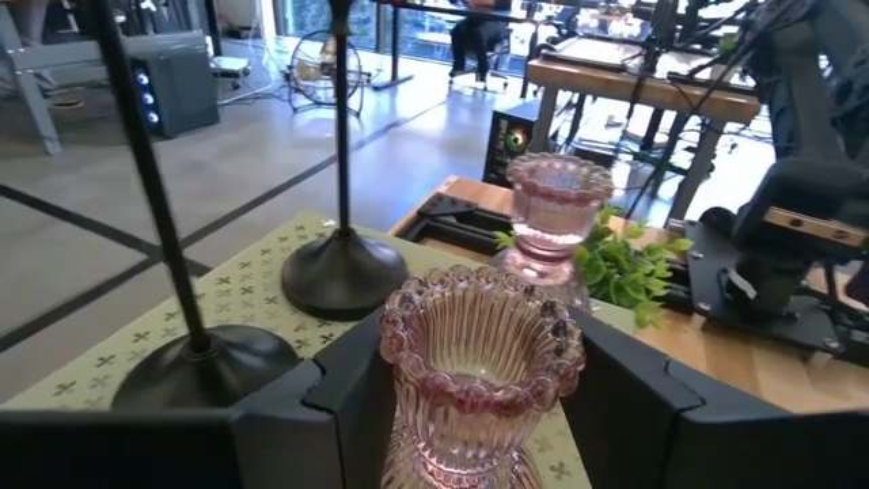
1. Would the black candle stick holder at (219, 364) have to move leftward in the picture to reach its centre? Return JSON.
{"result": "no"}
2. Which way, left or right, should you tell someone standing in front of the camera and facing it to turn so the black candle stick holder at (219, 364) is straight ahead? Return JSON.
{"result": "right"}
